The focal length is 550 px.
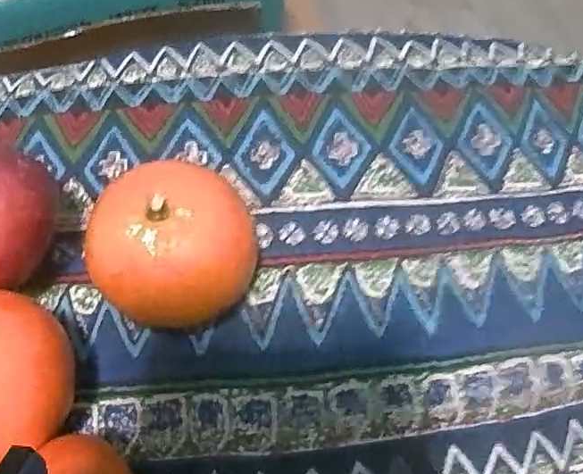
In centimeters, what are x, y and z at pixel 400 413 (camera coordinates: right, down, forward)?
(4.3, 6.7, 20.2)

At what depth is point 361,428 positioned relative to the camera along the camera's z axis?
0.653 ft

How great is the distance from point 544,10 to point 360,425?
110.5cm

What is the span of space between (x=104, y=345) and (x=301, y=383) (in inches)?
3.19

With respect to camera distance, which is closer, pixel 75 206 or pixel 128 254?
pixel 128 254

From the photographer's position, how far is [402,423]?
20.0cm

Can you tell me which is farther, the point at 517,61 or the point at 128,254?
the point at 517,61

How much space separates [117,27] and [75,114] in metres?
0.190

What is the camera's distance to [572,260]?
233 mm

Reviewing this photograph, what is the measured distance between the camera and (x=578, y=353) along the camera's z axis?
0.211 metres

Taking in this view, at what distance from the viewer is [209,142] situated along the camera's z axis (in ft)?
0.834

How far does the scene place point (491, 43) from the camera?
0.931 feet

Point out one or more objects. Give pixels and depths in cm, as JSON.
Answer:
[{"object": "cloth", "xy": [416, 365], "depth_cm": 21.2}]

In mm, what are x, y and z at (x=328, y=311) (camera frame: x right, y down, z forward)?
(15, 30, 224)

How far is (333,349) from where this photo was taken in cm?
21.6

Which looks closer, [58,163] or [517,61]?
[58,163]

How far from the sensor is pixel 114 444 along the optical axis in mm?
191

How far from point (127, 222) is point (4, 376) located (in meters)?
0.066
